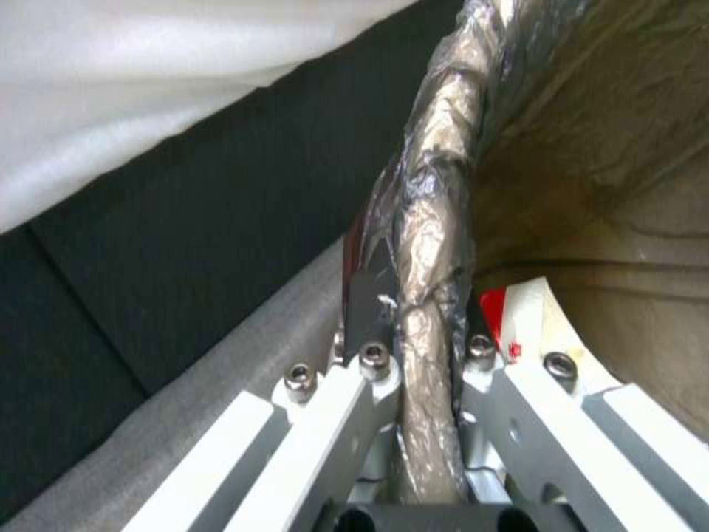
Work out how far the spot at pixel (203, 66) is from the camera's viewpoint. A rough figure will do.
7 in.
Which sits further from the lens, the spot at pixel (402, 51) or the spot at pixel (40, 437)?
The spot at pixel (402, 51).
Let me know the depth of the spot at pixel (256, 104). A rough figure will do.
9 in.
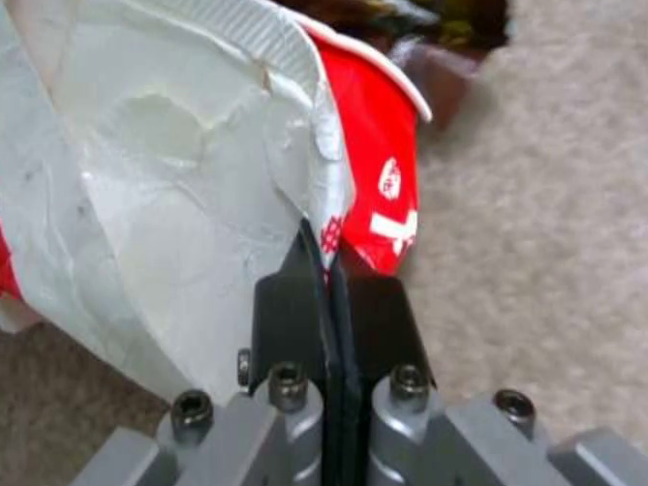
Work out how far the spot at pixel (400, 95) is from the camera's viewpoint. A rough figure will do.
7 in.
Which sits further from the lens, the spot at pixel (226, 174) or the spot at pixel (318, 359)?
The spot at pixel (226, 174).
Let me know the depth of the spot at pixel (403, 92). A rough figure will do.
7 in.
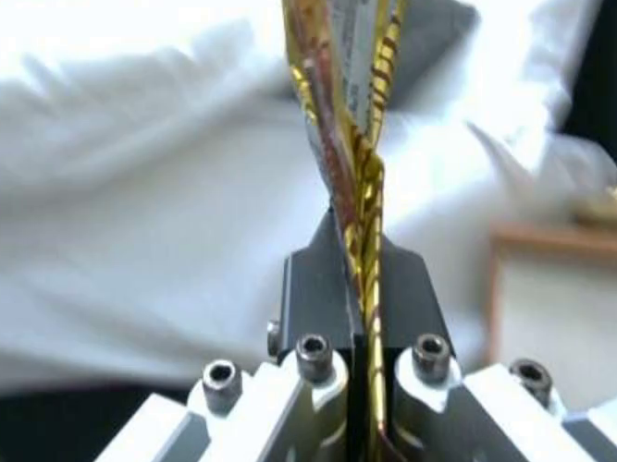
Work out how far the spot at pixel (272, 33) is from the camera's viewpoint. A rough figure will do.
16 in.
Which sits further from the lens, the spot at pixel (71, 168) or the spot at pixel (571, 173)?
The spot at pixel (571, 173).
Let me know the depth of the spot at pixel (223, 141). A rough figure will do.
16 in.
